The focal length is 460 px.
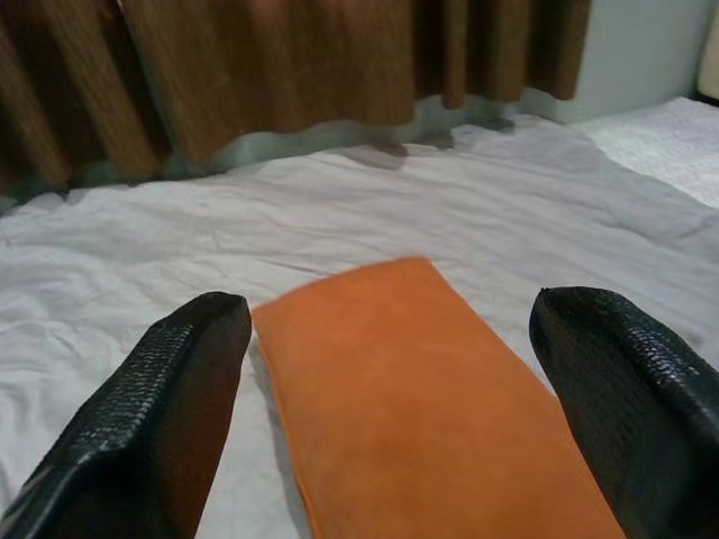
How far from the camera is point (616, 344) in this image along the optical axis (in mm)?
72

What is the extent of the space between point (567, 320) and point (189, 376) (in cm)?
6.9

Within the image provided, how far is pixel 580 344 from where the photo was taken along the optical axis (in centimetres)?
8.2

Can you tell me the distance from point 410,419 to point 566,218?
53.5cm

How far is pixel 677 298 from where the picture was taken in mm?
554

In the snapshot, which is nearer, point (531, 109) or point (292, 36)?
point (292, 36)

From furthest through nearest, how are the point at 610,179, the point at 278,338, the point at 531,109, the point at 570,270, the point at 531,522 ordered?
the point at 531,109
the point at 610,179
the point at 570,270
the point at 278,338
the point at 531,522

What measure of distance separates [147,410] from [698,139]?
1.19 metres

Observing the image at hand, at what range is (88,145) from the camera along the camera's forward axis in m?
0.89

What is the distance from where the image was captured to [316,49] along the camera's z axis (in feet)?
2.93

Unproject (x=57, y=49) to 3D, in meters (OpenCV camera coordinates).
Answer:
(-0.510, -0.373, 0.764)

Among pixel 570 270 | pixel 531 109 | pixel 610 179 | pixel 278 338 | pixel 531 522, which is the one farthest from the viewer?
pixel 531 109

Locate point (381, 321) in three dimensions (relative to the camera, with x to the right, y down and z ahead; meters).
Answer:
(0.020, 0.048, 0.424)

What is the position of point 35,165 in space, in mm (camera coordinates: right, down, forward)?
(-605, -196, 845)

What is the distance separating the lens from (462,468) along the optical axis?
30.5 cm

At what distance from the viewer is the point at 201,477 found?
73mm

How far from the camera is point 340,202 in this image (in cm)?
83.4

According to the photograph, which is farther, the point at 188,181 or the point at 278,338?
the point at 188,181

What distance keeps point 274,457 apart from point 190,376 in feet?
1.31

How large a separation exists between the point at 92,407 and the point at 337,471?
0.29m

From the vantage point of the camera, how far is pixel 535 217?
752mm

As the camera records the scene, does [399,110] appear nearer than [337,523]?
No

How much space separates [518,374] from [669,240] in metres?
0.46
